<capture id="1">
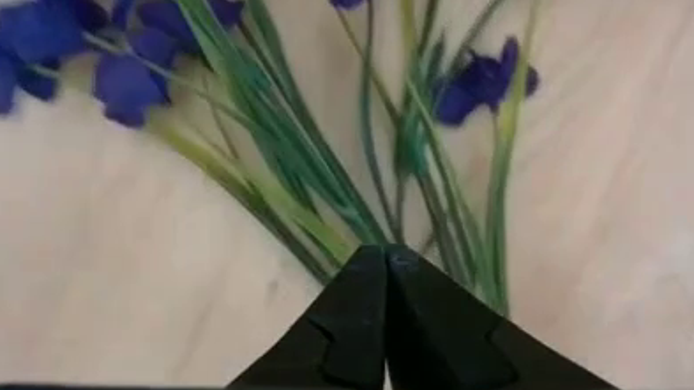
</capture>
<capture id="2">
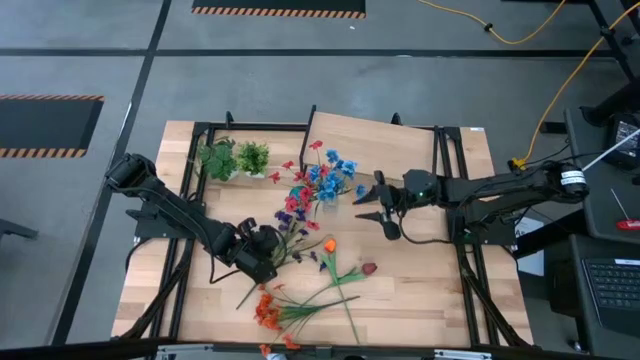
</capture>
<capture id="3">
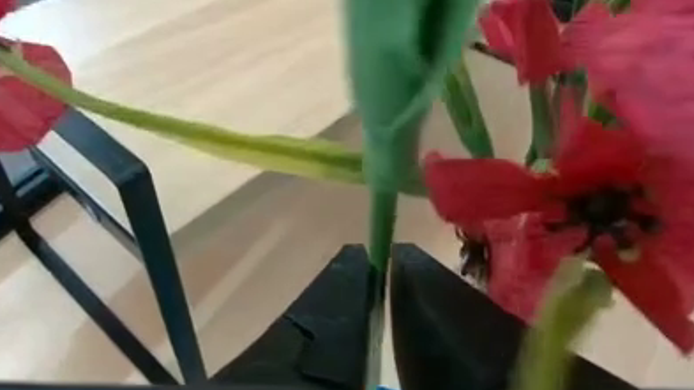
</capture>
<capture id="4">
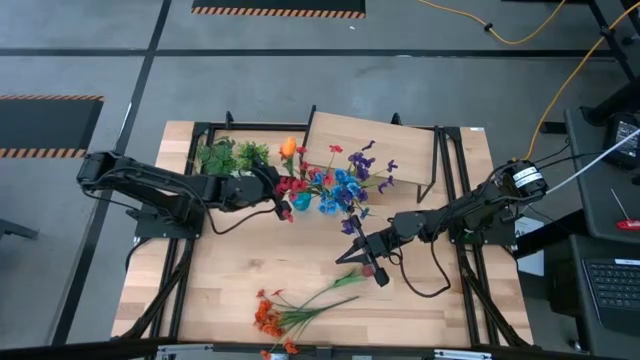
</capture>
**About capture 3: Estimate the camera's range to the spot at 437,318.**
approximately 3.0 inches

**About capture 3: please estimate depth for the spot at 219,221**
approximately 8.1 inches

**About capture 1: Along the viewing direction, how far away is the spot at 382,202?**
approximately 7.1 inches

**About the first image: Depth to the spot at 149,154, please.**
approximately 7.1 inches

